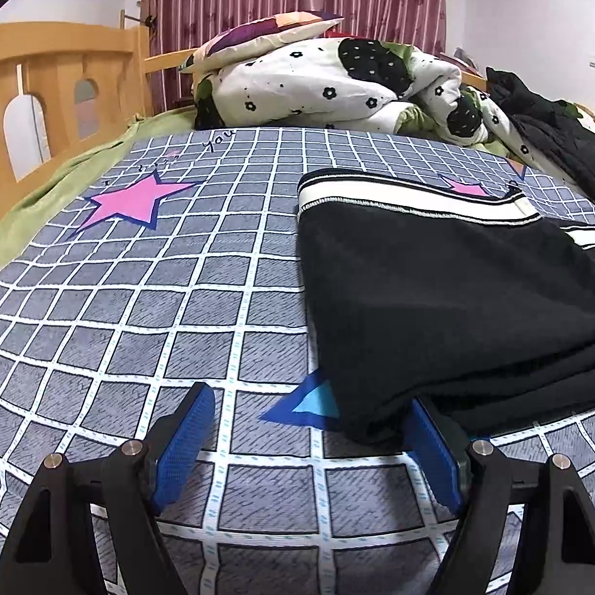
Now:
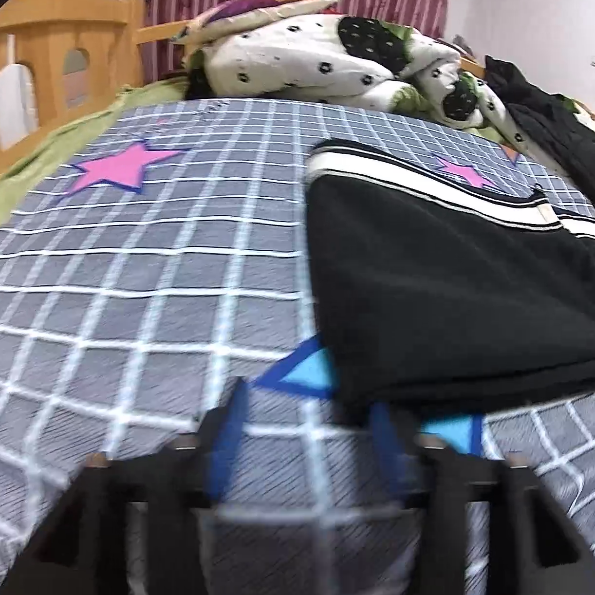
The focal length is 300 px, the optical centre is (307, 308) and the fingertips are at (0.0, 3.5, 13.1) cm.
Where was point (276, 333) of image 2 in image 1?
[285, 368]
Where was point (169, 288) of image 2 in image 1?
[180, 325]
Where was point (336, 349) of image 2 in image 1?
[334, 377]
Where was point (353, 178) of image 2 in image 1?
[357, 204]
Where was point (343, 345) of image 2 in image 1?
[340, 370]
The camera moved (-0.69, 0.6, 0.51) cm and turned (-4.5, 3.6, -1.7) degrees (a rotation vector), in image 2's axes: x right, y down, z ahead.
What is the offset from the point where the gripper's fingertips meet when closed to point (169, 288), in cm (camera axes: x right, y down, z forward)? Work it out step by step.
Match in image 1: (180, 325)
Lens distortion: too large to triangulate
Depth by eye ≈ 16.3 cm
Right of the camera ≈ -8.1 cm
Down from the camera ≈ -1.2 cm
Offset = (right, down, depth) - fingertips = (-8.1, -1.2, 16.3) - (0.0, 3.5, 13.1) = (-8.1, -4.7, 3.2) cm
Between the fingers? no
